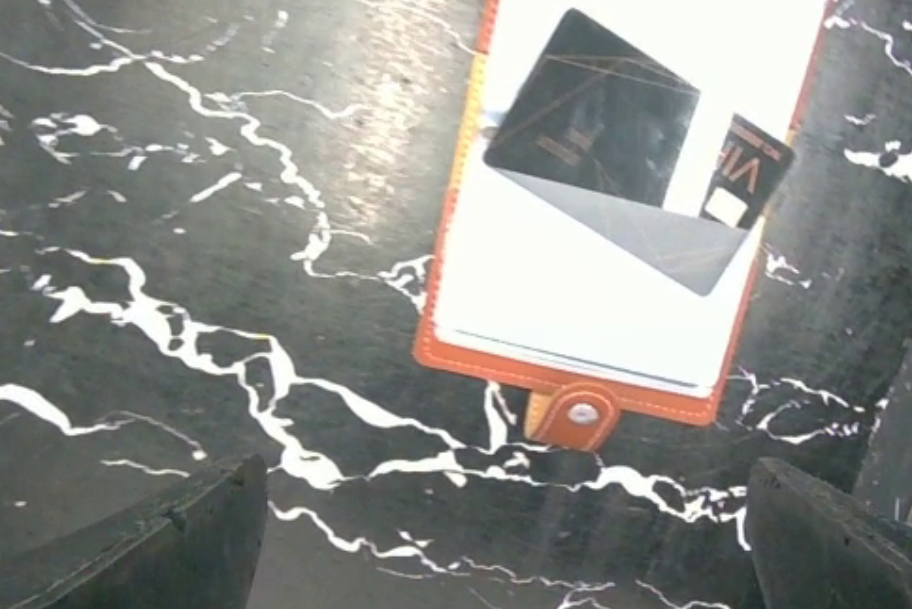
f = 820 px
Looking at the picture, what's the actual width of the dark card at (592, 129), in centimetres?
5.2 cm
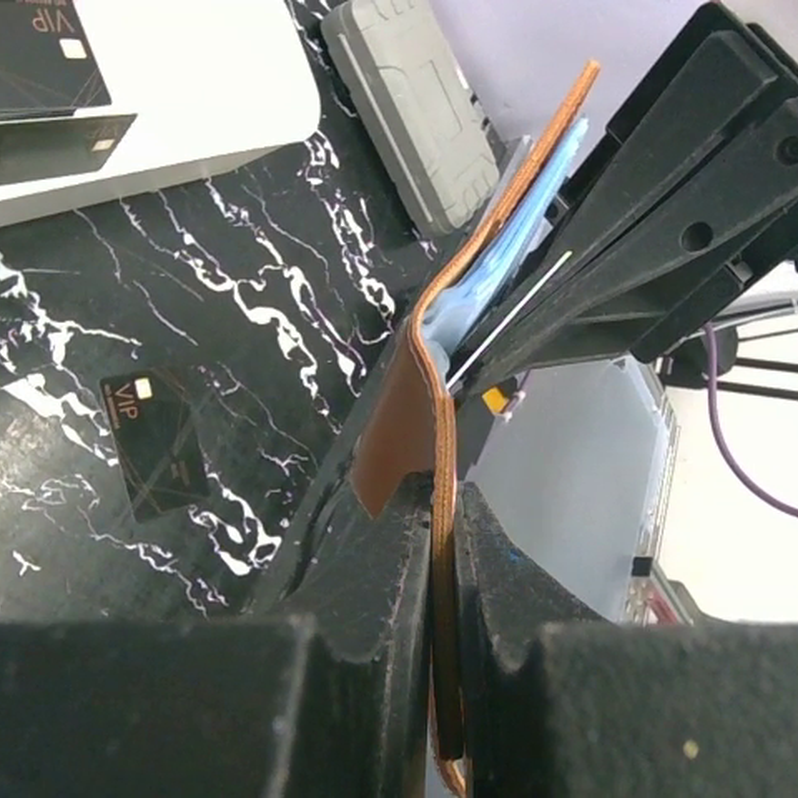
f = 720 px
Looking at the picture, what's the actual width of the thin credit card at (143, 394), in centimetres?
4.6 cm
